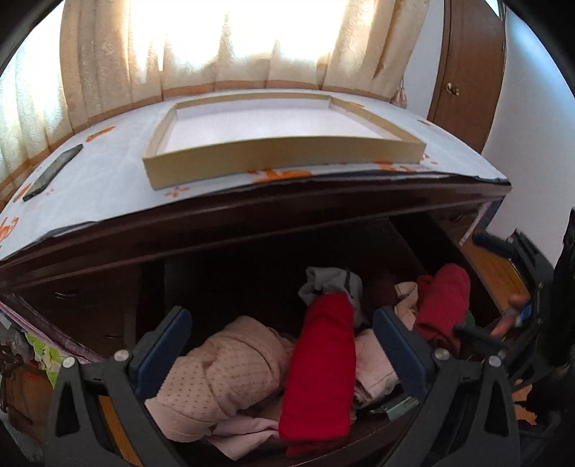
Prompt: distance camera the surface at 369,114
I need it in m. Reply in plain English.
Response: Roughly 0.269 m.

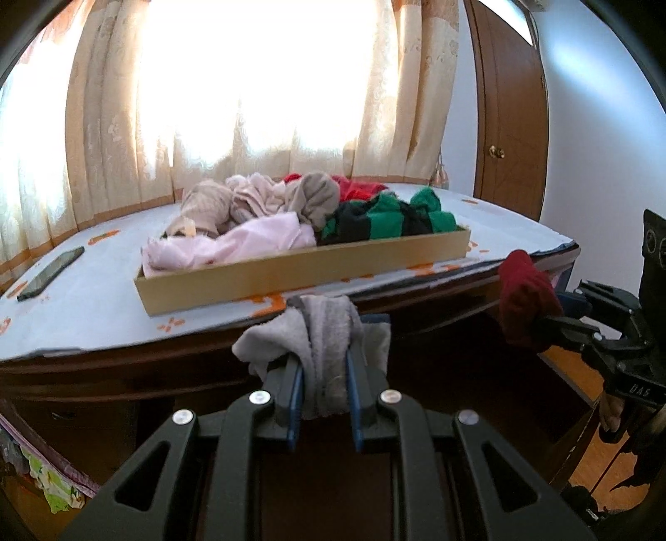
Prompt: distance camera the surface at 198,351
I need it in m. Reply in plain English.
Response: Roughly 0.134 m.

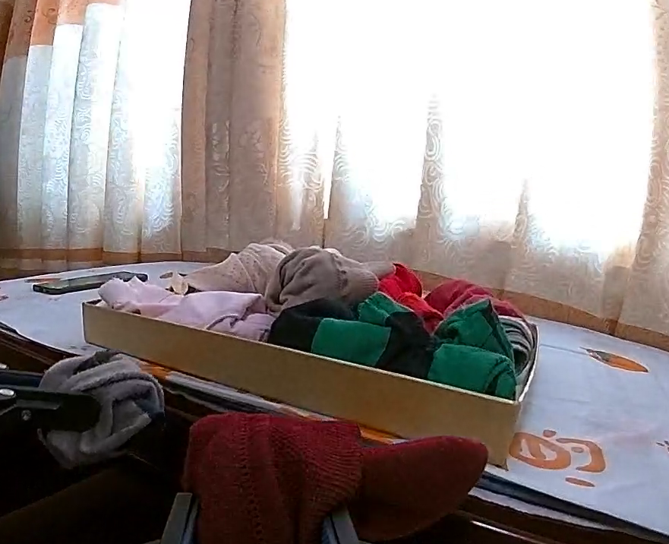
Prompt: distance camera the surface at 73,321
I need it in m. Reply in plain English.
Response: Roughly 0.372 m.

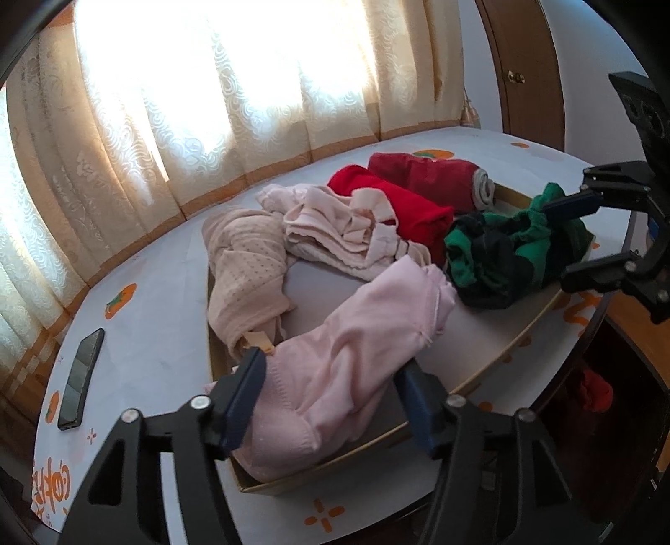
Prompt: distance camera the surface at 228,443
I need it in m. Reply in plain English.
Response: Roughly 0.063 m.

